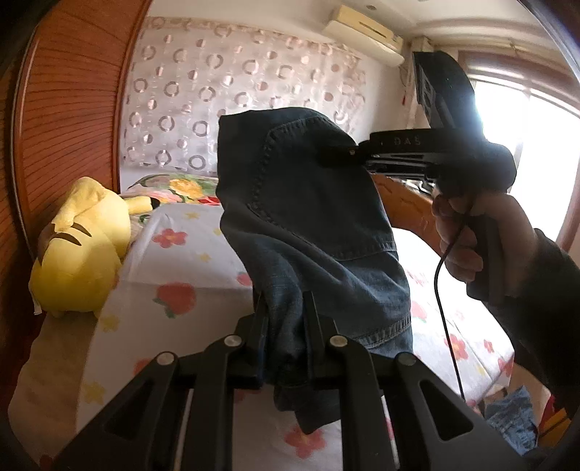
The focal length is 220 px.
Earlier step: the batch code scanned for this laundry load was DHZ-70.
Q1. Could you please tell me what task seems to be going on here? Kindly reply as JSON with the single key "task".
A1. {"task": "handling or folding a dark denim garment on a bed"}

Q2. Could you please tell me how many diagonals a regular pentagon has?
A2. Five diagonals

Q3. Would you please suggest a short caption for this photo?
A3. Gripper holding dark denim over a bed

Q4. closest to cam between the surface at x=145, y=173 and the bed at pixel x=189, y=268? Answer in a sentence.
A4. In this photo, of the surface at x=145, y=173 and the bed at pixel x=189, y=268, the one closer to the camera is the bed at pixel x=189, y=268.

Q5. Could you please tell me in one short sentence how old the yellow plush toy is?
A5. I'm sorry, but I can't tell the plush toy's age from the photo.

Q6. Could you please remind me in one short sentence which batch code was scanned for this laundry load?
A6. The batch code scanned was DHZ-70.

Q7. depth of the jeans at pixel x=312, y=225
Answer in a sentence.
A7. Measured from the camera, the jeans at pixel x=312, y=225 is 0.174 metres away.

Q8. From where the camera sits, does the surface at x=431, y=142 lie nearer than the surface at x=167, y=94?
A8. yes

